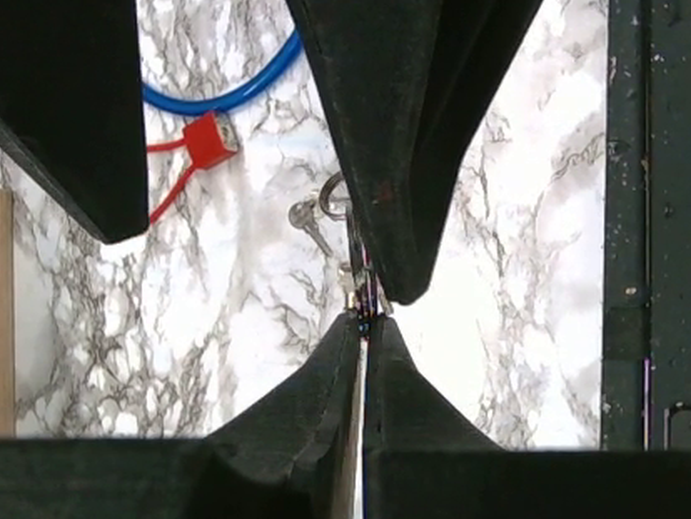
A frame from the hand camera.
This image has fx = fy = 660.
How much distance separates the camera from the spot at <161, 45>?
It's 20 in away.
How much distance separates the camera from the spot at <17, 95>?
It's 5 in away.
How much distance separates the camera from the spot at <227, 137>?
It's 19 in away.
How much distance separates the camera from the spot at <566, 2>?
It's 16 in away.
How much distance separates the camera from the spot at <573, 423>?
It's 17 in away.
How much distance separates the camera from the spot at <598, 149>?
It's 16 in away.
